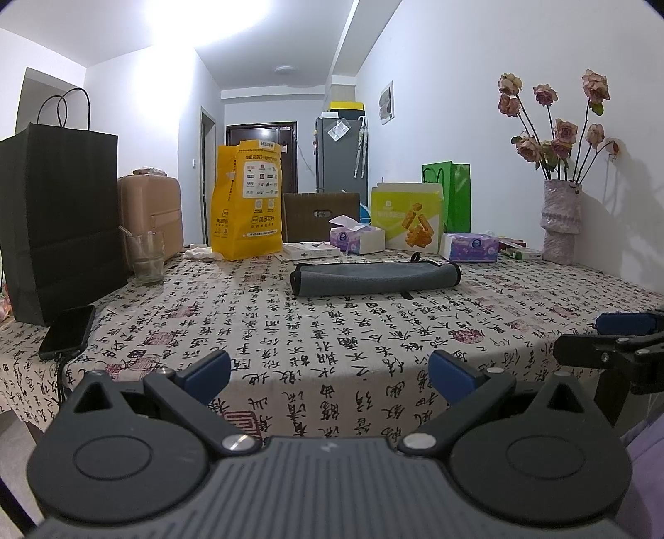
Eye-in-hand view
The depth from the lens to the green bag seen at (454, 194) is 85.4 centimeters.
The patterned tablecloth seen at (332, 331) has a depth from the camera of 37.1 centimeters.
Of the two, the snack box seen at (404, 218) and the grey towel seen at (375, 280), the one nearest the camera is the grey towel.
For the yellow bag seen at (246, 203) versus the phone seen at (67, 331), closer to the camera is the phone.
